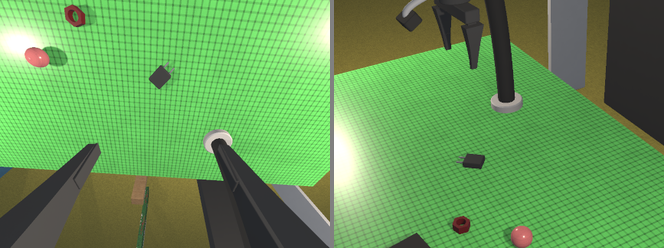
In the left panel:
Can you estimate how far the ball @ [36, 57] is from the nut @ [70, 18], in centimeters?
11.3 centimeters

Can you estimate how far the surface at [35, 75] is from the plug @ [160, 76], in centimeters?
33.3 centimeters

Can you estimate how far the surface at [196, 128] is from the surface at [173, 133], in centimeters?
7.7 centimeters

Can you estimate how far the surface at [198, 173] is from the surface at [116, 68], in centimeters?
47.2 centimeters

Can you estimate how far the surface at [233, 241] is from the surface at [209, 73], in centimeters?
136.4 centimeters

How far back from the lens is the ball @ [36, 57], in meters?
0.308 meters

